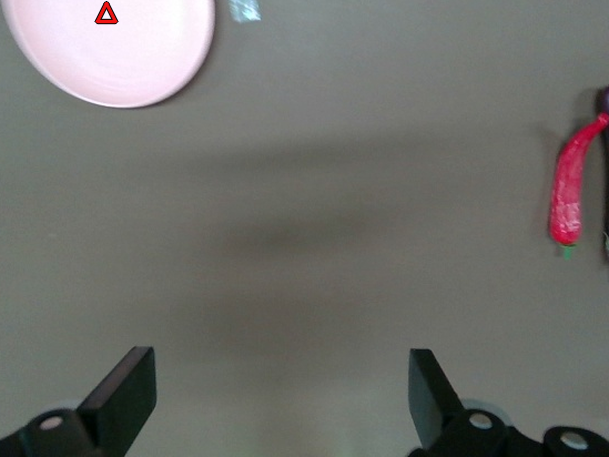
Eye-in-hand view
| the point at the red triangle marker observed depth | 44 cm. |
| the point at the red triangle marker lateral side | Left. |
